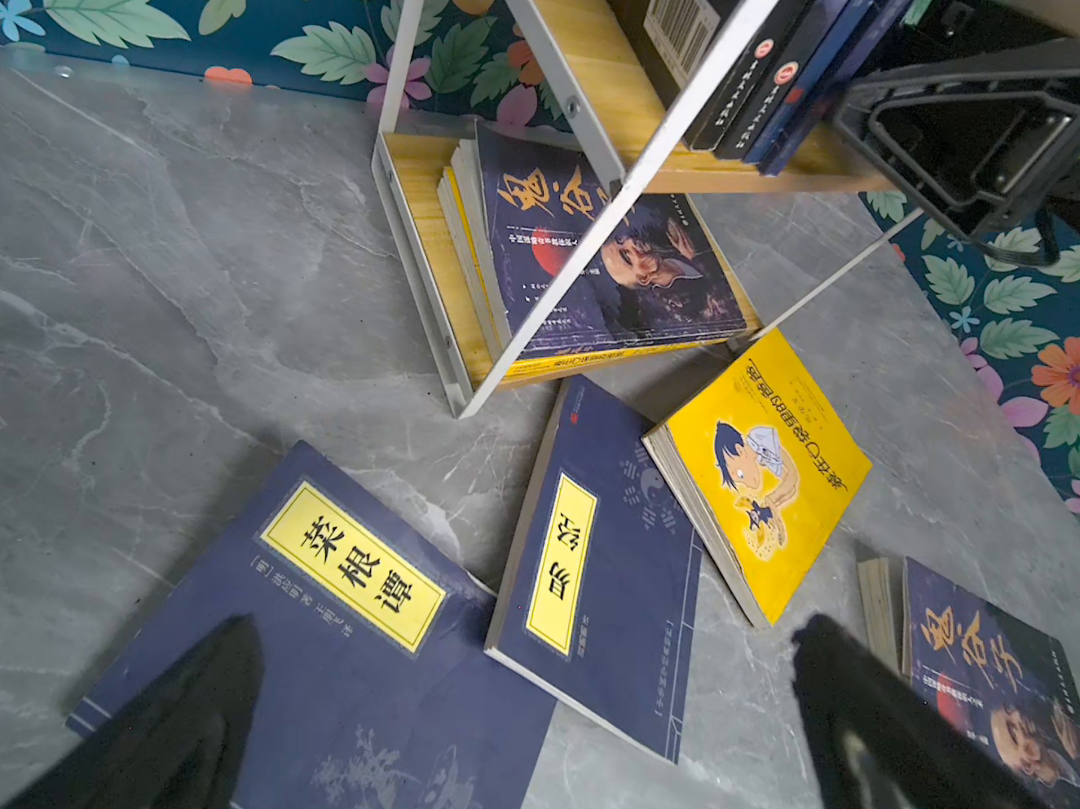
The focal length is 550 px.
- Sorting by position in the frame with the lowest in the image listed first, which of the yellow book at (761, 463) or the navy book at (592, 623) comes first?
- the navy book
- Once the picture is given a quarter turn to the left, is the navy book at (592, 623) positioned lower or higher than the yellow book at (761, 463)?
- lower
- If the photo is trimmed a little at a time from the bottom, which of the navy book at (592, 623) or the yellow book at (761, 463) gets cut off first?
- the navy book
